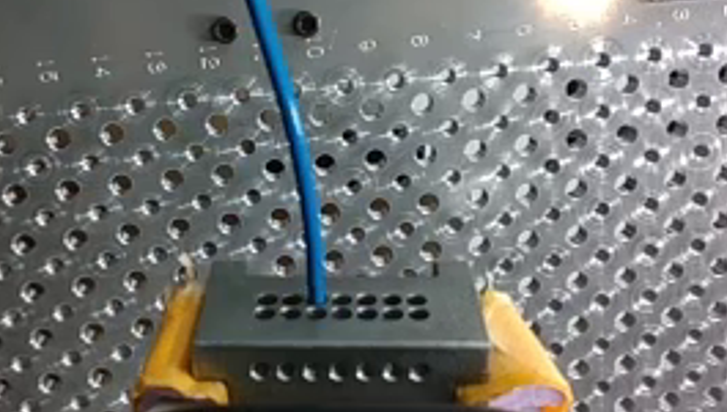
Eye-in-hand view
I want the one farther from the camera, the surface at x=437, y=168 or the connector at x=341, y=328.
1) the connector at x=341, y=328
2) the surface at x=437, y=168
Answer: 2) the surface at x=437, y=168
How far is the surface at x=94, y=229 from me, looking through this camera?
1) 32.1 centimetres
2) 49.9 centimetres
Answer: 1) 32.1 centimetres
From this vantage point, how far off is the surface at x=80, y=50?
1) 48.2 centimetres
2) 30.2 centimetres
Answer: 2) 30.2 centimetres
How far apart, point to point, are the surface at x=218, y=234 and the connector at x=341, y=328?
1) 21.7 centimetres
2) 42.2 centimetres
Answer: 1) 21.7 centimetres
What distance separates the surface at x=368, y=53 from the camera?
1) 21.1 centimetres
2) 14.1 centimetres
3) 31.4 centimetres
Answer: 3) 31.4 centimetres
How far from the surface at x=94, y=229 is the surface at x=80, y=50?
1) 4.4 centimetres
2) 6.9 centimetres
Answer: 2) 6.9 centimetres
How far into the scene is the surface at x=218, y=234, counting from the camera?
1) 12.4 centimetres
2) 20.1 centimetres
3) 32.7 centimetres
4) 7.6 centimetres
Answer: 3) 32.7 centimetres
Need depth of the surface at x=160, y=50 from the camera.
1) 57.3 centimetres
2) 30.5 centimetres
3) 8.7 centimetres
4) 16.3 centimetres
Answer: 2) 30.5 centimetres
